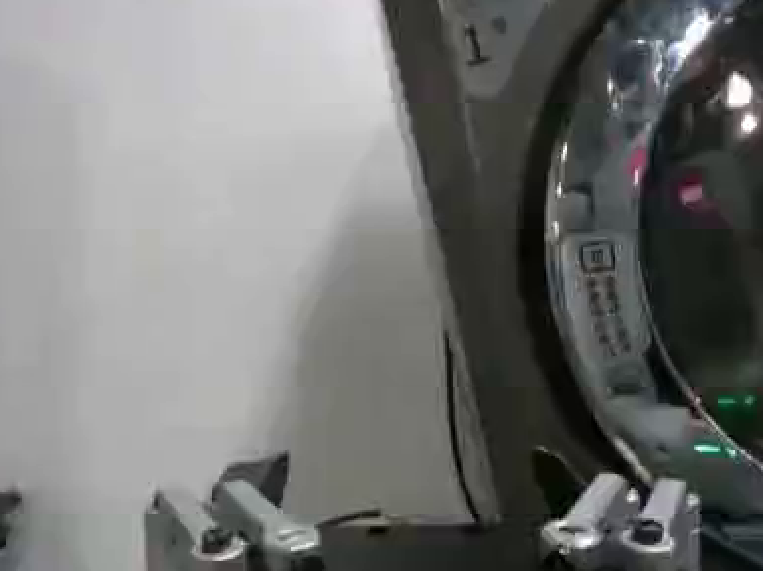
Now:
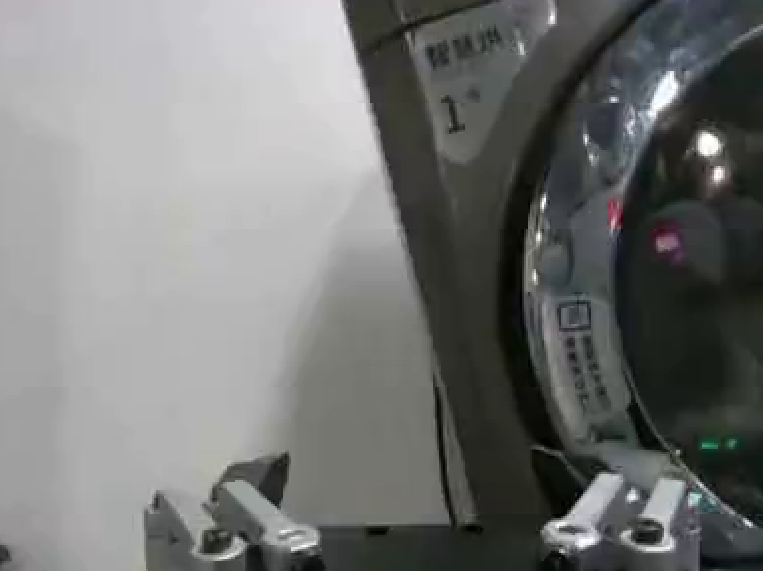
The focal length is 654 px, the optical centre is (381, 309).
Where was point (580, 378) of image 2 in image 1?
[601, 320]
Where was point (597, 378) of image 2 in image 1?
[619, 320]
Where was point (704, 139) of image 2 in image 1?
[736, 82]
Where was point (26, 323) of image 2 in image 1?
[37, 271]
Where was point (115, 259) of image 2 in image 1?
[126, 209]
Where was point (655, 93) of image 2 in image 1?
[687, 29]
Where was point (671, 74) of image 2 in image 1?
[705, 7]
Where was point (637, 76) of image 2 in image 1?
[671, 7]
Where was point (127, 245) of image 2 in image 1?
[138, 195]
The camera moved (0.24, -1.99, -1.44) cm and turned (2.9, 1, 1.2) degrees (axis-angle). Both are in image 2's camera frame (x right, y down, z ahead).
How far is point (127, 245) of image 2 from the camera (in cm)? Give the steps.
Same point in image 1: (138, 195)
Lens distortion: small
Corrected for the turn = (138, 195) rotated by (-2.9, -1, -1.2) degrees = (125, 233)
Shift in y = 233 - 245 = -12 px
Pixels from centre = 233 - 309 = -76 px
Depth = (focal length · move down - pixels from centre · move ahead) / shift = (654 · (-1.99) - (-76) · (-1.44)) / (-12) = (-1301.46 - 109.44) / (-12) = -1410.9 / (-12) = 117.6 cm
